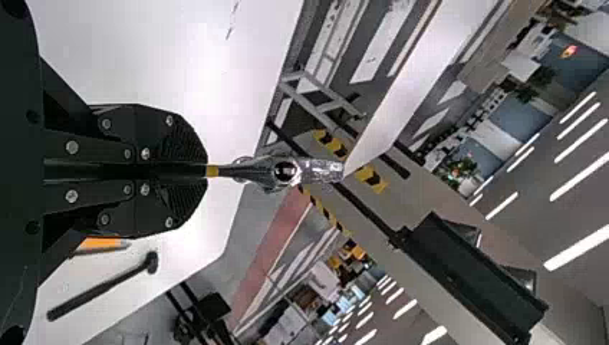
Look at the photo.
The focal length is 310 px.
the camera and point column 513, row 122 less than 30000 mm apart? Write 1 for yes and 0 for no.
1
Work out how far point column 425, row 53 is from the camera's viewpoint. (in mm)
1172 mm
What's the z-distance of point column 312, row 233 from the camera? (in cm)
612.3 cm
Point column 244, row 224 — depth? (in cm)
329.6 cm
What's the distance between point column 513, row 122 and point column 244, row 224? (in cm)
1249.9 cm
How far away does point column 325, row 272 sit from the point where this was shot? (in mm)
9677 mm
